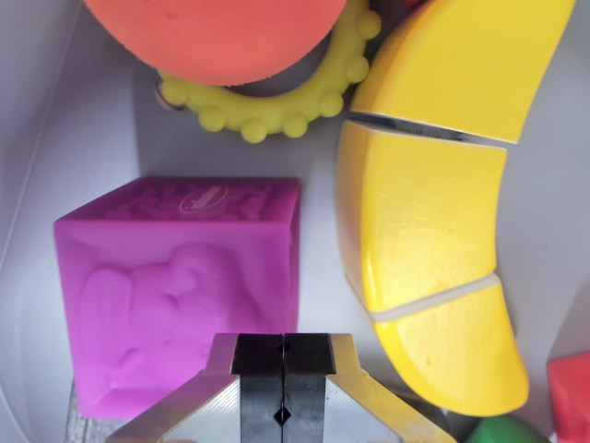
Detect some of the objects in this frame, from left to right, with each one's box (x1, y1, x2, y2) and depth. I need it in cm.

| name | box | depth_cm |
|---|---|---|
| purple rubber block | [54, 178, 300, 418] | 11.0 |
| red ball | [85, 0, 345, 85] | 8.3 |
| yellow teething ring | [159, 0, 381, 143] | 12.8 |
| yellow wooden toy banana | [336, 0, 574, 416] | 12.0 |

